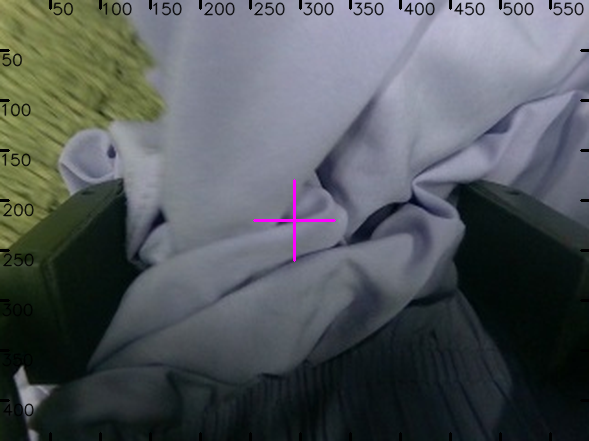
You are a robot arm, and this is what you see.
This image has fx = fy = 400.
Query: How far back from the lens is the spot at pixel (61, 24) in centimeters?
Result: 11.9 cm
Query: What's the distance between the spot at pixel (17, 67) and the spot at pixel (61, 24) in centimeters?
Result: 1.9 cm
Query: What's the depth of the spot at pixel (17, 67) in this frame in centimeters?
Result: 11.9 cm
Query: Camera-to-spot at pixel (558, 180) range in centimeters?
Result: 10.7 cm
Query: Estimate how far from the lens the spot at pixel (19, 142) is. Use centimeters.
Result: 12.6 cm
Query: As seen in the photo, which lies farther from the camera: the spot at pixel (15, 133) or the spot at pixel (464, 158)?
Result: the spot at pixel (15, 133)
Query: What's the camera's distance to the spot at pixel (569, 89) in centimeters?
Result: 10.4 cm
